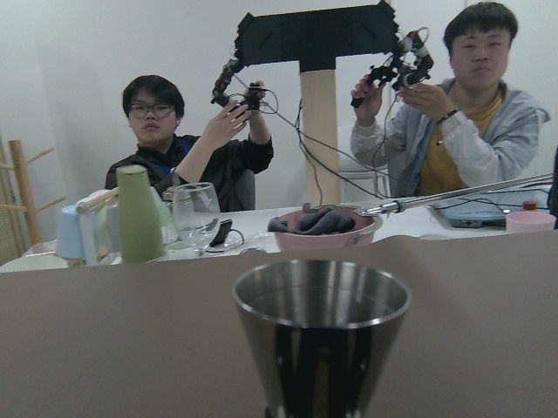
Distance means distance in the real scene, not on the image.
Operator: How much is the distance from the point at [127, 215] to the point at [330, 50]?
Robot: 72.6 cm
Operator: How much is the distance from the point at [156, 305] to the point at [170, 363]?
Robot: 12.3 cm
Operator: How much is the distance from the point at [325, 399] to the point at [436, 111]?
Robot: 119.3 cm
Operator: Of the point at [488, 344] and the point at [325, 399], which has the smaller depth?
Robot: the point at [325, 399]
